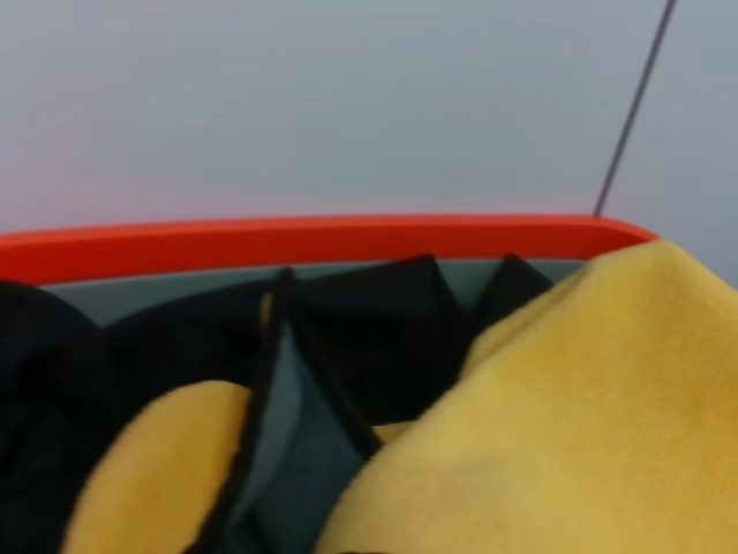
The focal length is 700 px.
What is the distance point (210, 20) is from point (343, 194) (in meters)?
0.091

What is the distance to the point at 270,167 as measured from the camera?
28.7 centimetres

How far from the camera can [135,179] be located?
0.902 feet

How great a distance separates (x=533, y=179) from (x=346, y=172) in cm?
9.1

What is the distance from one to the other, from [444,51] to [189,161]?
10.9 cm

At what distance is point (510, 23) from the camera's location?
277 millimetres

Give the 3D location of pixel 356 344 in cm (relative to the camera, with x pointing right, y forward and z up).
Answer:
(-0.2, 30.9, -2.8)

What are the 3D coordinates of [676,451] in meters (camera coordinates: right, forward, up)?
(0.102, 0.231, -0.056)

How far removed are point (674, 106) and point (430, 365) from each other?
0.163m

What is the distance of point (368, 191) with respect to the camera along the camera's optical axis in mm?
307

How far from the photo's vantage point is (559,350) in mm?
246

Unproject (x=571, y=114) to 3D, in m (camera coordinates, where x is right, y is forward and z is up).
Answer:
(0.092, 0.311, 0.073)

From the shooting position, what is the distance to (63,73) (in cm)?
24.4

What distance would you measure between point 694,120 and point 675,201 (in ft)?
0.149

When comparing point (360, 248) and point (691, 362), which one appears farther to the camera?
point (360, 248)

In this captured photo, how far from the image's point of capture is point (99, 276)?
0.290 meters

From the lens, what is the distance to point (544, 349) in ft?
0.809

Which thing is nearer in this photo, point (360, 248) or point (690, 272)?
point (690, 272)

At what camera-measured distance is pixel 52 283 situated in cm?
28.6

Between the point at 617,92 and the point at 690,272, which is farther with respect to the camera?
the point at 617,92

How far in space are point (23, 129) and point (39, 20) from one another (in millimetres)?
40
